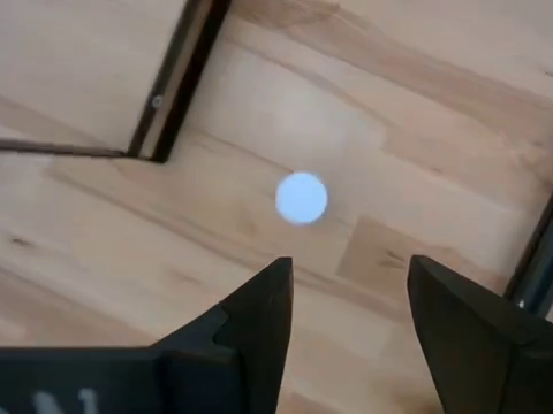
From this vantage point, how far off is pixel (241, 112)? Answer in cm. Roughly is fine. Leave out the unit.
25
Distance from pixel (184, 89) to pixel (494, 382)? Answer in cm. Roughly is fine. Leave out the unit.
23
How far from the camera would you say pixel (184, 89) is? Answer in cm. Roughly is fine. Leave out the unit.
24
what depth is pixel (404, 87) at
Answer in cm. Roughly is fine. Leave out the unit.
24
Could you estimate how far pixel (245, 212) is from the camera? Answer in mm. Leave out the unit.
258
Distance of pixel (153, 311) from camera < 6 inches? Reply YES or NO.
NO
